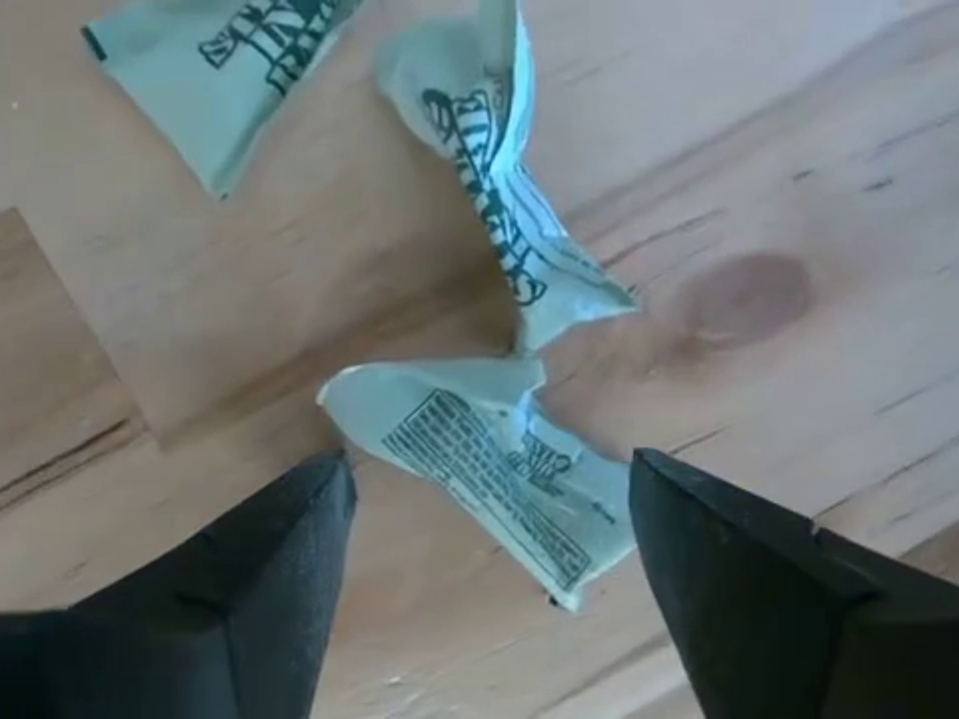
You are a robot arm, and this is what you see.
To aim directly at the green-and-white packet seen at <206, 58>, the end effector must shift, in its own camera frame, up.
Laterally, the green-and-white packet seen at <206, 58> lies away from the gripper tips by 45 millimetres to the left.
Only counting the approach direction, the green-and-white packet seen at <206, 58> is forward of the fingertip plane by 9 millimetres.
